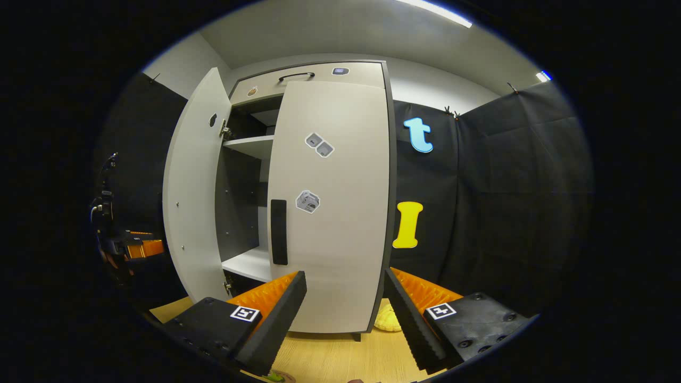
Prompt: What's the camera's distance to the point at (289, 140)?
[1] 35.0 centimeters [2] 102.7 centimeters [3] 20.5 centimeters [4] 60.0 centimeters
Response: 1

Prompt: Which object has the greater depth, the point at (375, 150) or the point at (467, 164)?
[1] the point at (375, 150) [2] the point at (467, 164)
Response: 2

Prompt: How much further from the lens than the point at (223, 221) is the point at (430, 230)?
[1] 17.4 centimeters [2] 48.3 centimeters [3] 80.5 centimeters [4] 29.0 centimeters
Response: 2

